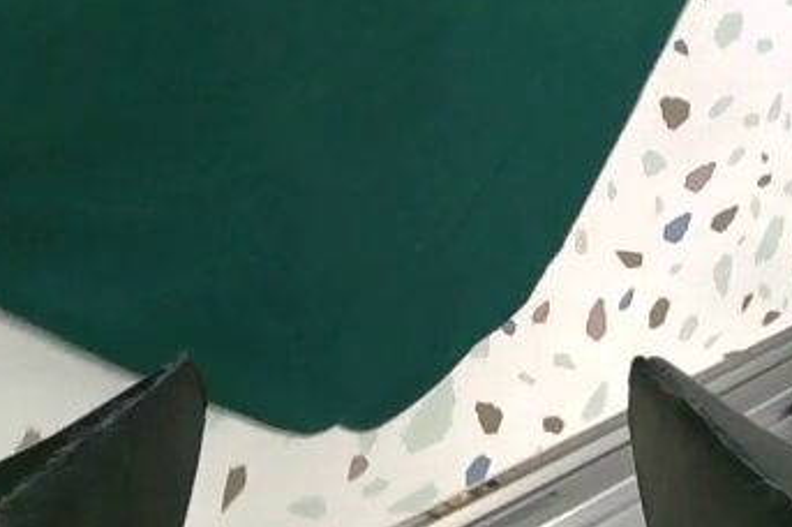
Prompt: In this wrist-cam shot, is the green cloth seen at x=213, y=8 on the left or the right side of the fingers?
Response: left

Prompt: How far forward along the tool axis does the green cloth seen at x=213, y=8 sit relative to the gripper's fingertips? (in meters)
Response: 0.110

